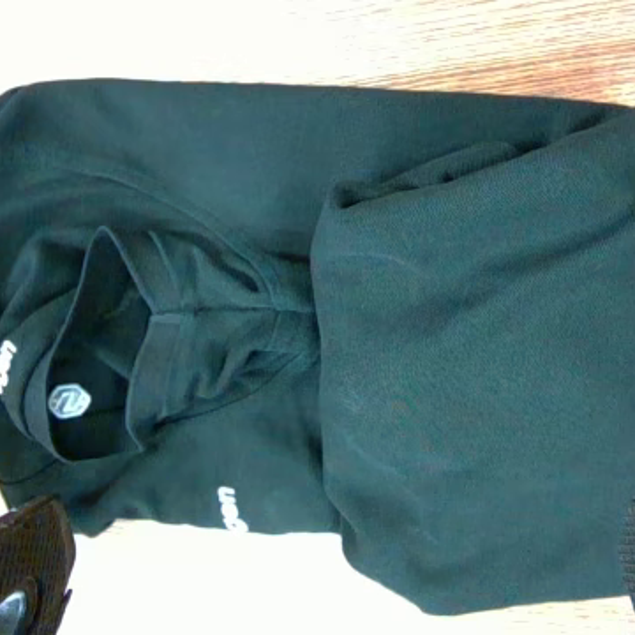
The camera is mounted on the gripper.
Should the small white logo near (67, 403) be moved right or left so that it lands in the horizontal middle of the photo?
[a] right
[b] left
[a]

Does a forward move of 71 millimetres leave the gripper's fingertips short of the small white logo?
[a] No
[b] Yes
[b]

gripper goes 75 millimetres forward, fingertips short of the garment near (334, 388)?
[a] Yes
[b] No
[a]

